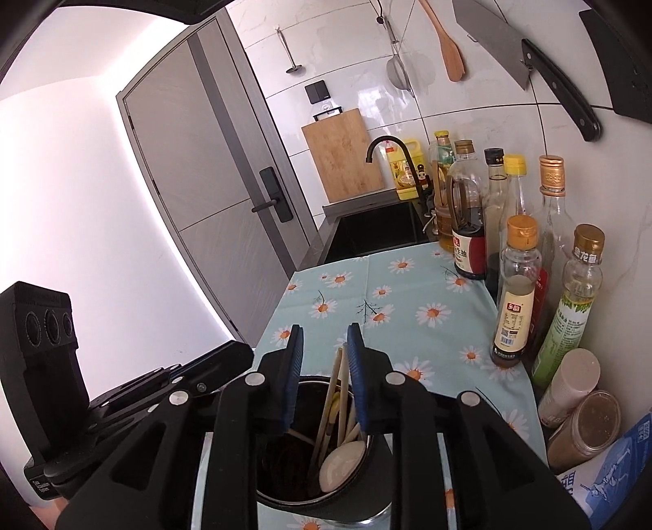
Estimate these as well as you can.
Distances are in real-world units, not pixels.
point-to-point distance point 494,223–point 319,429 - 359 millimetres
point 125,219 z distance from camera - 1112 millimetres
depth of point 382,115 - 854 millimetres
